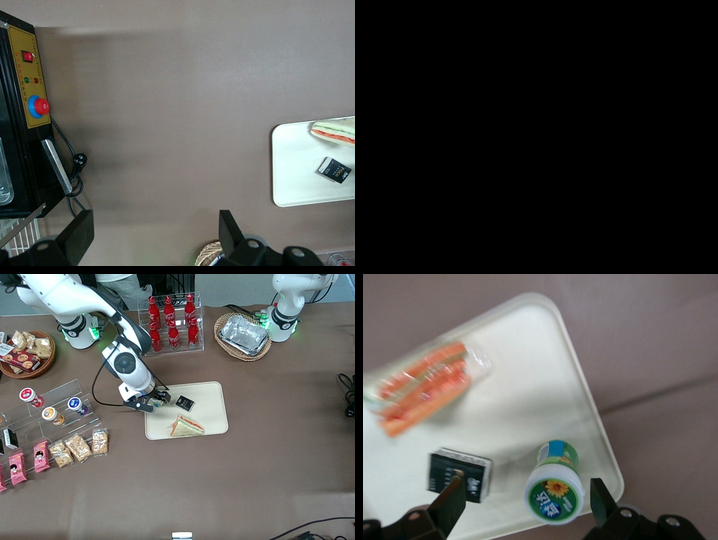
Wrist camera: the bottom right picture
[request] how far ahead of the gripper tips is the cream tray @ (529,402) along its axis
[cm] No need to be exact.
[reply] Something like 11 centimetres.
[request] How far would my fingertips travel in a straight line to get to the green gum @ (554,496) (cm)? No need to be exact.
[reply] That's about 5 centimetres.
